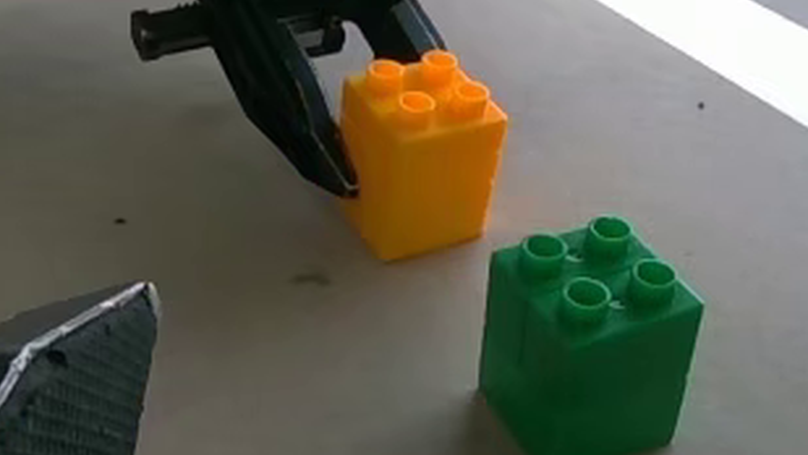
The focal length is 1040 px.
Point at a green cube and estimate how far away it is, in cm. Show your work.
Position in the image: (592, 325)
Edges: (555, 237), (627, 452)
Apparent size = √((627 − 555)² + (452 − 237)²) = 227 px
Real size ≈ 4.6 cm
Distance from the camera = focal length × real size ÷ apparent size = 1040 × 4.6 ÷ 227 = 21.1 cm
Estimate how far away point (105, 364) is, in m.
0.088
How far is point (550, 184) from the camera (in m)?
0.290
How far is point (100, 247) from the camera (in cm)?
26.0
